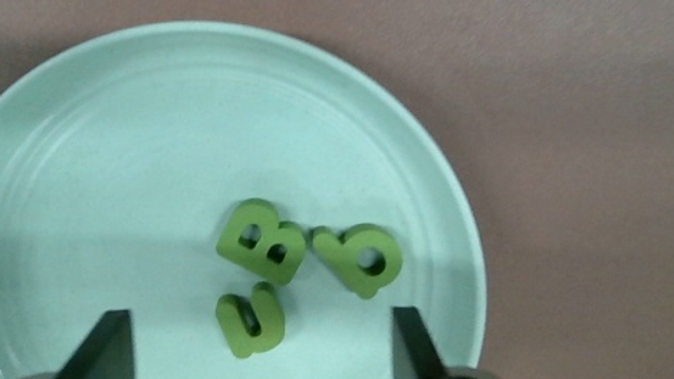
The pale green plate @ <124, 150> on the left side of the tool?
Yes.

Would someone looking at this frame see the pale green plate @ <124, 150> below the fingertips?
No.

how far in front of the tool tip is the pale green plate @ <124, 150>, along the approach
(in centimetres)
5.5 cm.

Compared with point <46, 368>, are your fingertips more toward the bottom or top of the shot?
Top.

